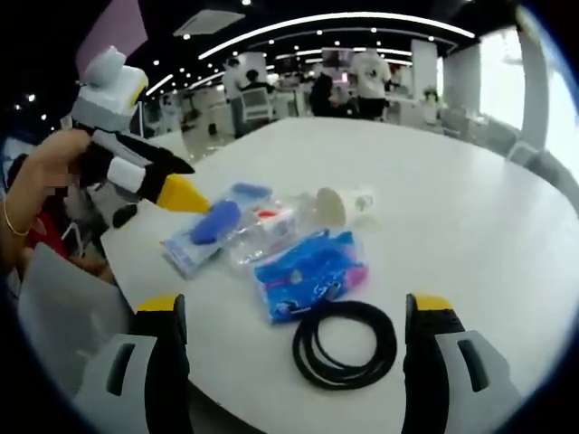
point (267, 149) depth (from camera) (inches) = 25.0
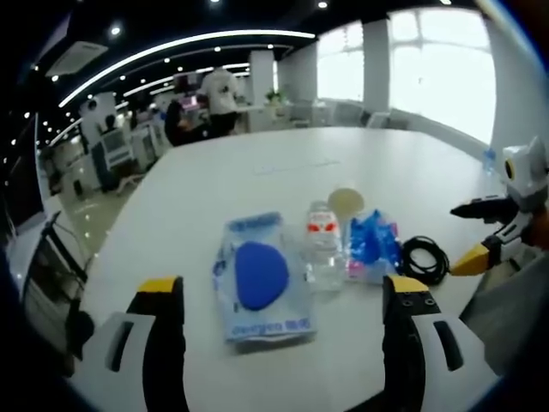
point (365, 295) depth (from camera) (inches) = 8.2
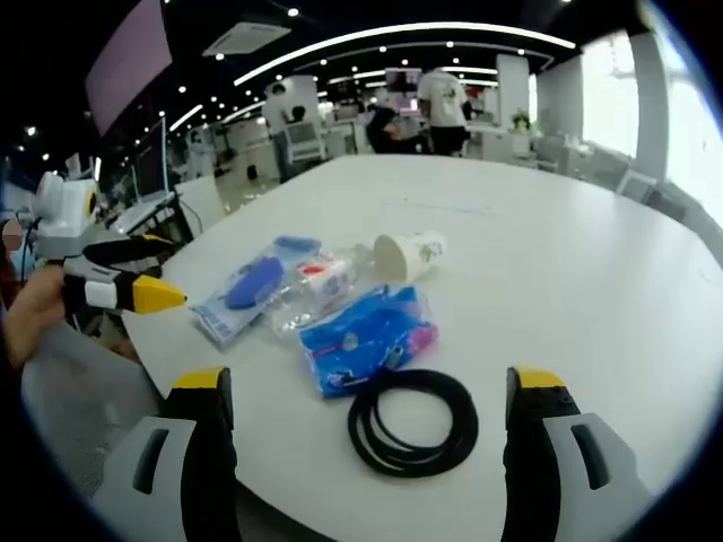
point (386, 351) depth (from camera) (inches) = 8.4
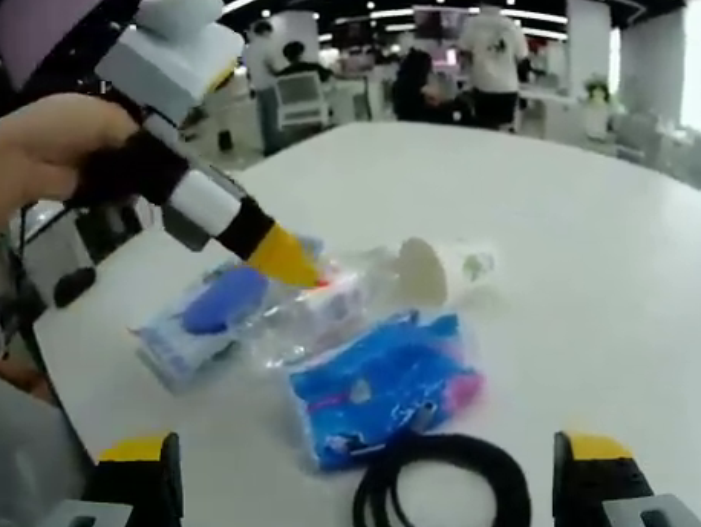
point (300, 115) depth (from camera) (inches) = 109.6
